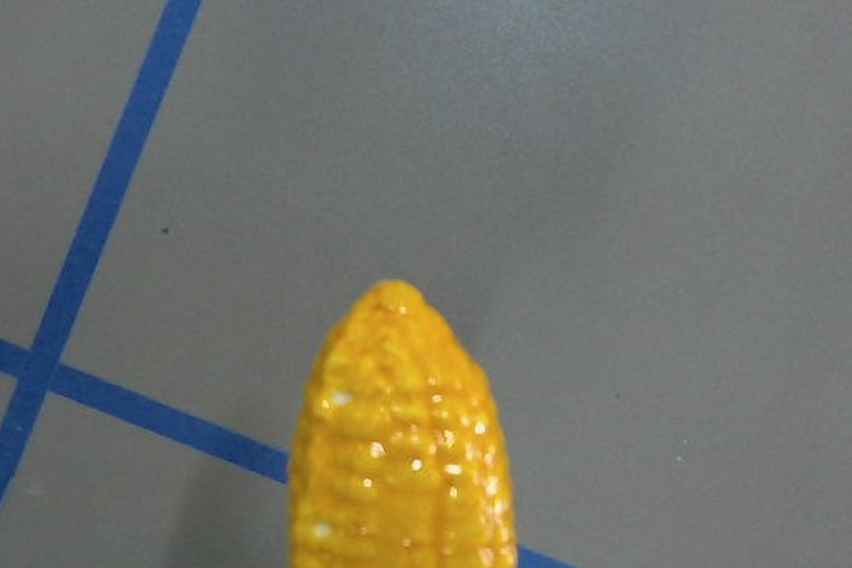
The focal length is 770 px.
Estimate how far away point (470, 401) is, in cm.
13.5
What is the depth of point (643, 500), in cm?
25.6
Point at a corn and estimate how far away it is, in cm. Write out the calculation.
Location: (401, 522)
Edge pixels: (291, 494), (510, 492)
Span in the image = √((510 - 291)² + (494 - 492)²) = 219 px
Physical span ≈ 3.8 cm
Depth = focal length × physical span / span in the image = 770 × 3.8 / 219 = 13.4 cm
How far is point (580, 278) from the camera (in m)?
0.249
